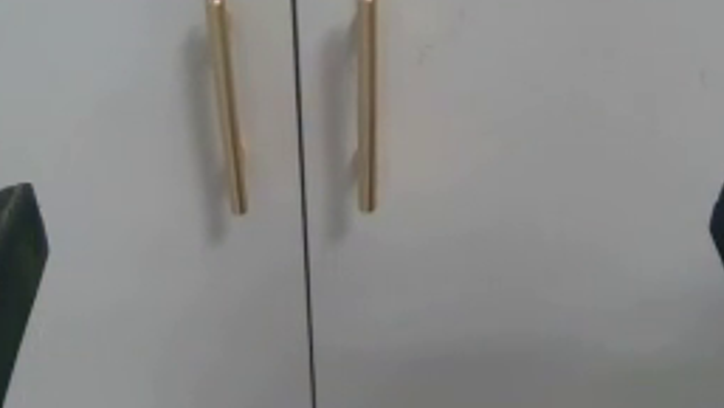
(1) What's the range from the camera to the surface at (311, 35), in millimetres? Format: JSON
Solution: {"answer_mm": 526}
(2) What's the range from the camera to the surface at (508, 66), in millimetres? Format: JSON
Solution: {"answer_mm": 547}
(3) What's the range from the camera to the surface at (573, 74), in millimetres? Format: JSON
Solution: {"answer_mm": 553}
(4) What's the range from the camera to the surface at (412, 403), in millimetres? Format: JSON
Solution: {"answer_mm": 740}
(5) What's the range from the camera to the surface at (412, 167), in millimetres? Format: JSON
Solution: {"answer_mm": 589}
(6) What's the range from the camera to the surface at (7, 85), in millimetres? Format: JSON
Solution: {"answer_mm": 532}
